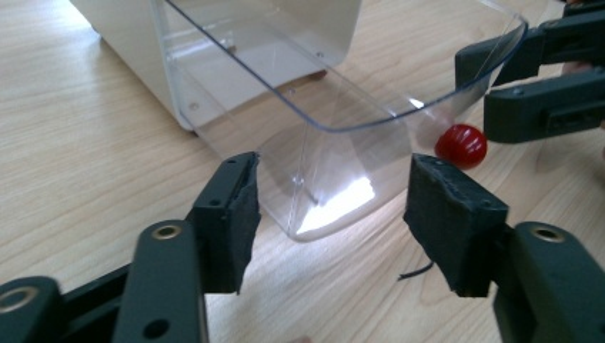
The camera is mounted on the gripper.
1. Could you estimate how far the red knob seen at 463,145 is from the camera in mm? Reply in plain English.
Around 96 mm.
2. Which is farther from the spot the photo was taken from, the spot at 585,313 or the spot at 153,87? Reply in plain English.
The farther one is the spot at 153,87.
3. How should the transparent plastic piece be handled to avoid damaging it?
Gently, without scratching or cracking it
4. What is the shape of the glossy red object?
Round
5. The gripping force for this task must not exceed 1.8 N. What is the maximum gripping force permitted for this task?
1.8 N
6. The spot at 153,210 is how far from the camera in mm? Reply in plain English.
142 mm from the camera.
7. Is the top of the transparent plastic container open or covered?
Open
